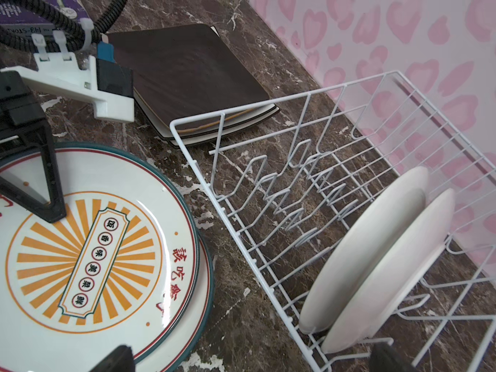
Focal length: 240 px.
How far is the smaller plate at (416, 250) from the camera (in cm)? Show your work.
Actual size ≈ 15.8 cm
Edge pixels: (332, 352), (454, 203)
Size in the image = √((454 - 332)² + (352 - 203)²) = 193 px
Depth = focal length · actual size / size in the image = 240 · 15.8 / 193 = 19.6 cm
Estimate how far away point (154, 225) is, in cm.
26.4
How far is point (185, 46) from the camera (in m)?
0.41
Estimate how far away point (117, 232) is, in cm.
24.9
